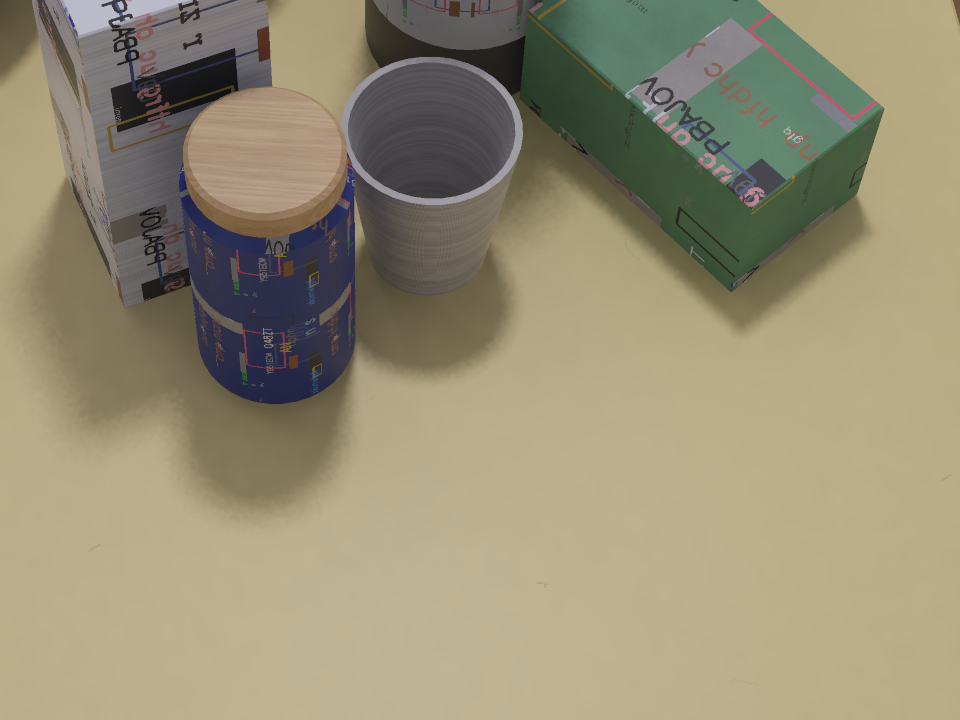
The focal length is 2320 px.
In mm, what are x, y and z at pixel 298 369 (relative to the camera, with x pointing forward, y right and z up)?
(926, -73, -4)

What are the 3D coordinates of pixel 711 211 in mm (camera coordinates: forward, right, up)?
(962, 96, 62)

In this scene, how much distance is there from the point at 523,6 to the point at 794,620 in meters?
0.284

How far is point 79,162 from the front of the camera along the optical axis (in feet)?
3.091

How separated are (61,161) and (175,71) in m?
0.171

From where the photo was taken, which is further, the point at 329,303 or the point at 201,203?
the point at 329,303

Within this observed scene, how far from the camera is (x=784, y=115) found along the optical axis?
959 millimetres

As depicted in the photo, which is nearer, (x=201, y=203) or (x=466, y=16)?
(x=201, y=203)

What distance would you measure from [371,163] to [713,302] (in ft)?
0.516

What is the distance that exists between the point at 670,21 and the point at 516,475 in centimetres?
20.5

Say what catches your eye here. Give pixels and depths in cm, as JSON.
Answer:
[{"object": "box", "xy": [702, 119], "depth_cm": 95.6}]

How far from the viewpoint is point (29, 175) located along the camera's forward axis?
1.006m

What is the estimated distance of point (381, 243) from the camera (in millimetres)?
953

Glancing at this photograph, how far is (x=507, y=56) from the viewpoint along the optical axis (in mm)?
1012

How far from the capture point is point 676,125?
3.131 feet

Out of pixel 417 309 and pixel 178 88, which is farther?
pixel 417 309

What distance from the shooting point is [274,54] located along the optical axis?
1045 millimetres

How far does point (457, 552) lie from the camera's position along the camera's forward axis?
92.3cm
